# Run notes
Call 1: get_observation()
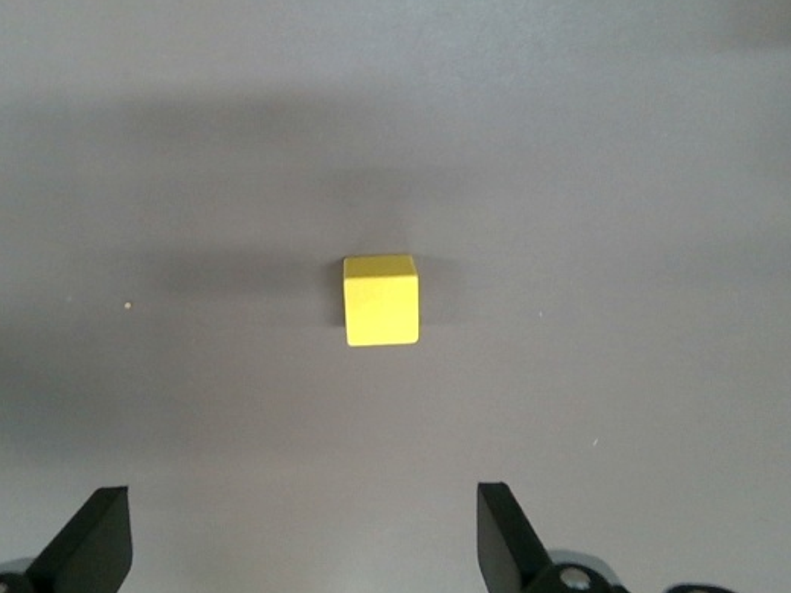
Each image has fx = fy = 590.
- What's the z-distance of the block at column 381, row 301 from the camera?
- approximately 16 inches
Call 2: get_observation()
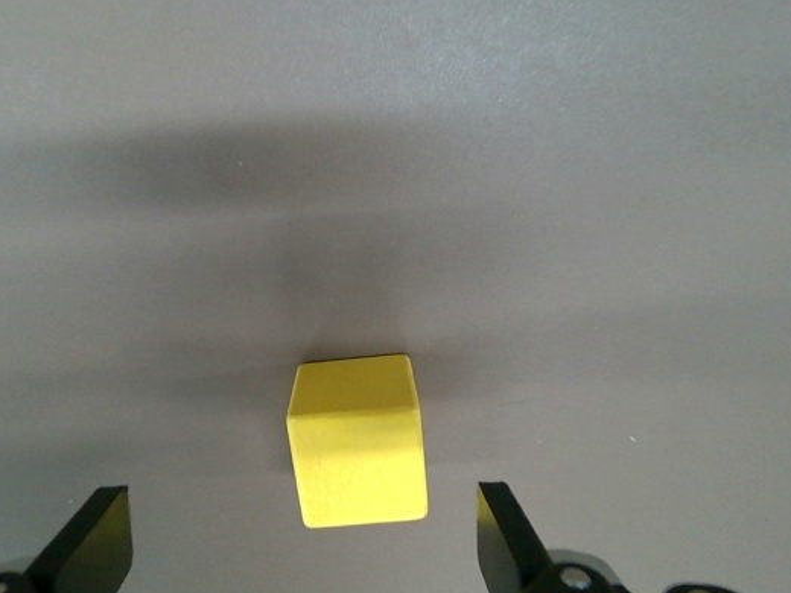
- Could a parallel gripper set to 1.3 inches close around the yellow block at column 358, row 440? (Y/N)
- N
